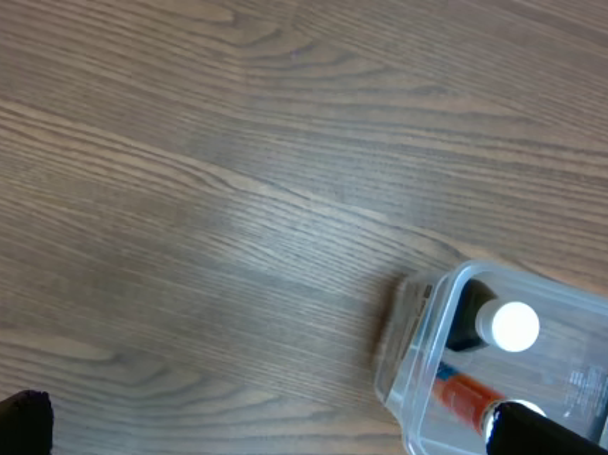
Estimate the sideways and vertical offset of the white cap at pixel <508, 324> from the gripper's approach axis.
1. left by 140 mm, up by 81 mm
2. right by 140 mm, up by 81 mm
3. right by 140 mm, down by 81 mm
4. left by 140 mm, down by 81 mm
3
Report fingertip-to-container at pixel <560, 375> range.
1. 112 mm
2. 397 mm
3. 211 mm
2
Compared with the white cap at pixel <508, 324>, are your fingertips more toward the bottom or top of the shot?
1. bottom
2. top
1
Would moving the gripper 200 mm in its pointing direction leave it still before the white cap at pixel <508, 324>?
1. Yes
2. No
2
